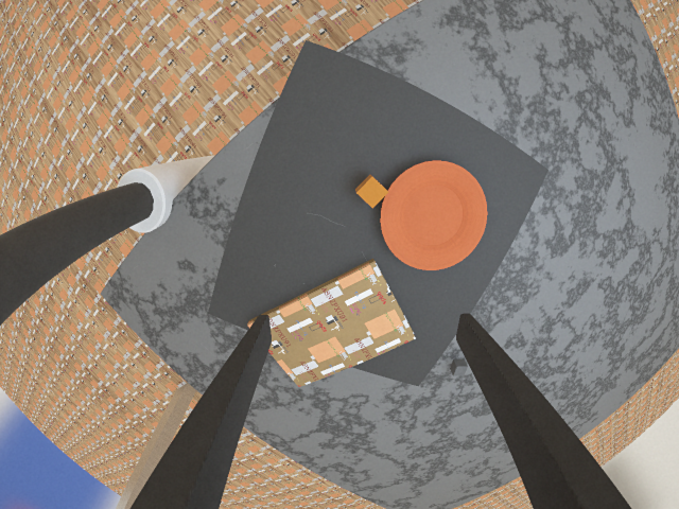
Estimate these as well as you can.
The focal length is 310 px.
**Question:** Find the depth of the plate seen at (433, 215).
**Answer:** 37.9 cm from the camera.

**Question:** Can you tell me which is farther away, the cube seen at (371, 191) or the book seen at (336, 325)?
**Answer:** The book is further away.

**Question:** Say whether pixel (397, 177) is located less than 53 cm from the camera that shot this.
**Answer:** yes

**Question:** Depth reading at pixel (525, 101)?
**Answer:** About 32.7 cm.

